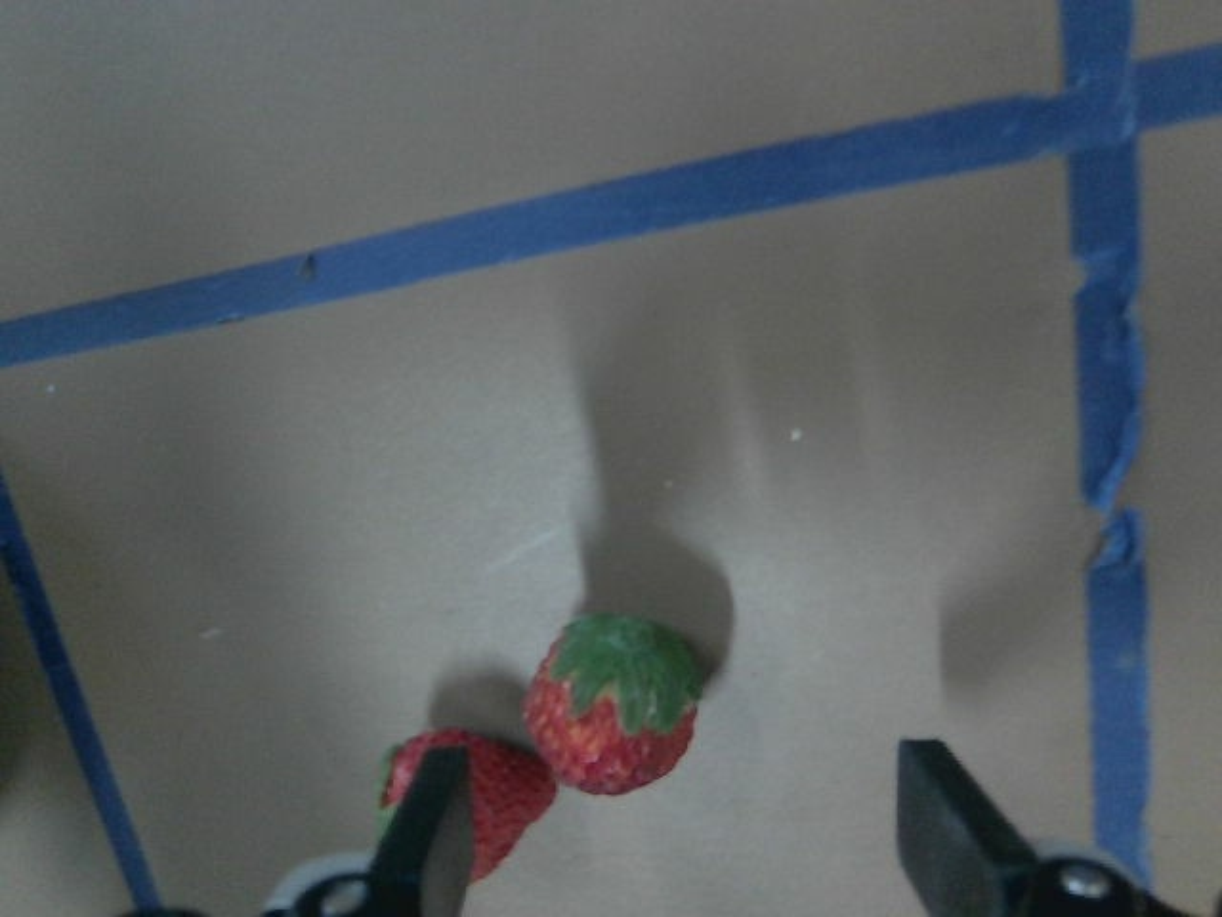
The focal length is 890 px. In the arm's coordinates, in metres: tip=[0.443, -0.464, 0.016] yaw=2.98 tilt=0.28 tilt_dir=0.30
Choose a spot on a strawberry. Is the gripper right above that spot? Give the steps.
Strawberry: pixel (613, 696)
Where the gripper would land: (699, 722)
Offset right in the picture ≈ -0.010 m
Offset up in the picture ≈ 0.019 m
Picture right, in the arm's axes = (cos(yaw), sin(yaw)) = (cos(2.98), sin(2.98)) = (-0.987, 0.161)
Picture up, in the arm's axes = (-sin(yaw), cos(yaw)) = (-0.161, -0.987)
Move = offset right × picture right + offset up × picture up = -0.010 × (-0.987, 0.161) + 0.019 × (-0.161, -0.987) = (0.007, -0.020) m
New position = tip + move = (0.443, -0.464) + (0.007, -0.020) = (0.450, -0.484) m
Length of the move = √(0.007² + (-0.020)²) = 0.021 m
Lined up (within 0.02 m)? 0.021 ≥ 0.02, so no
